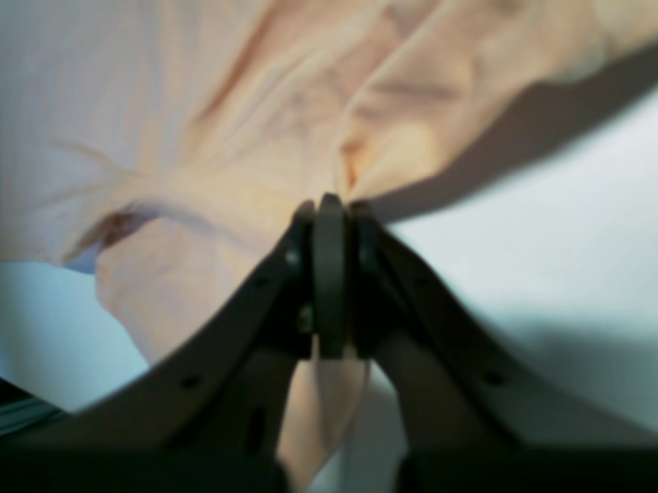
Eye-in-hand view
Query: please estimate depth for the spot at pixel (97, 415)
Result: ~5.3cm
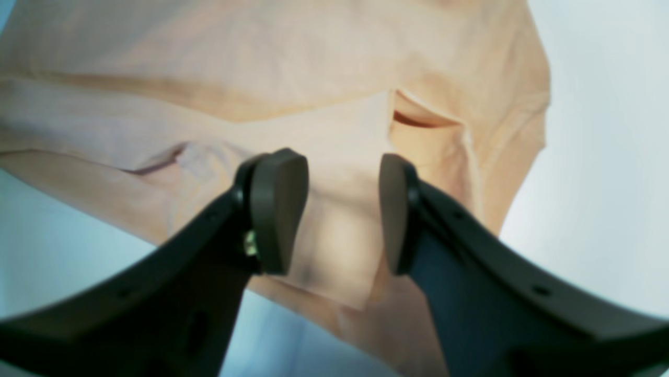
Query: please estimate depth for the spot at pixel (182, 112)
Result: ~22.5cm
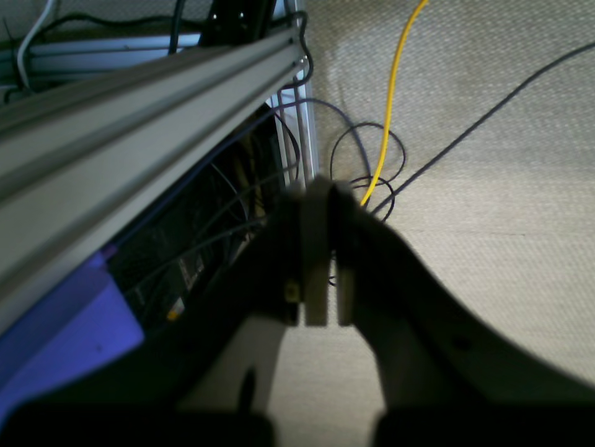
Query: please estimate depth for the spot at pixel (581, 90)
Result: ~53.5cm
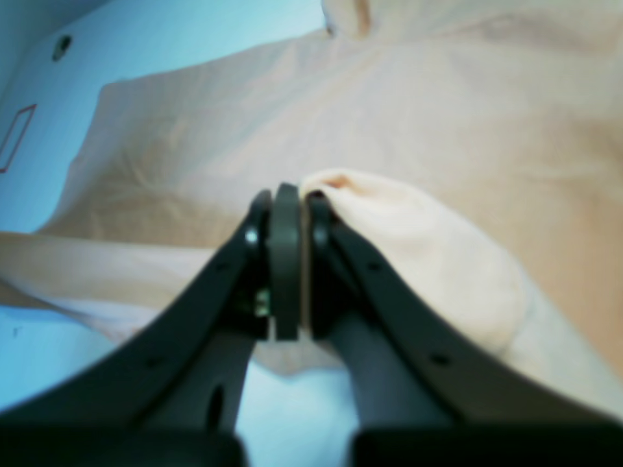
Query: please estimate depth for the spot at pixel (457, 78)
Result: ~26.7cm
